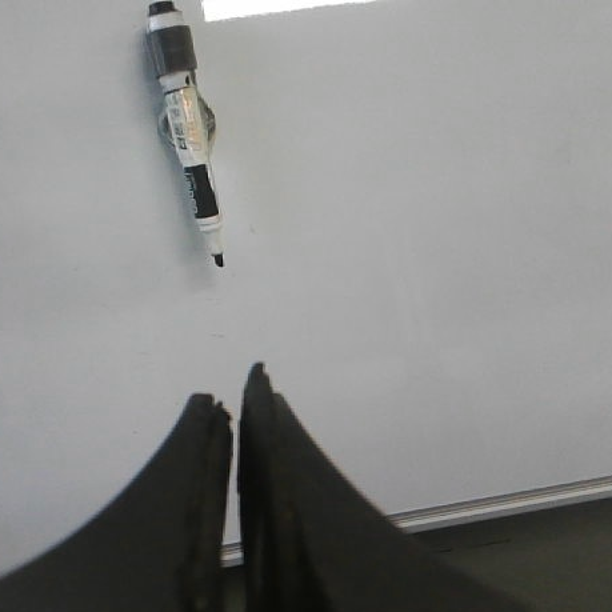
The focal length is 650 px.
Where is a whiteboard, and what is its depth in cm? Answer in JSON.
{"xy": [440, 170], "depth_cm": 38.4}
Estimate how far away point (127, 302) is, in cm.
39.1
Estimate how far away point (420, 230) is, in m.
0.395
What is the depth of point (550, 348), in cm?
43.0
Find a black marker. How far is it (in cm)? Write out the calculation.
Position in the image: (188, 119)
Edge pixels: (168, 137), (212, 130)
Size in the image = sqrt((212 - 168)^2 + (137 - 130)^2) = 45 px
Real size ≈ 2.4 cm
Distance = focal length * real size / size in the image = 650 * 2.4 / 45 = 34.7 cm
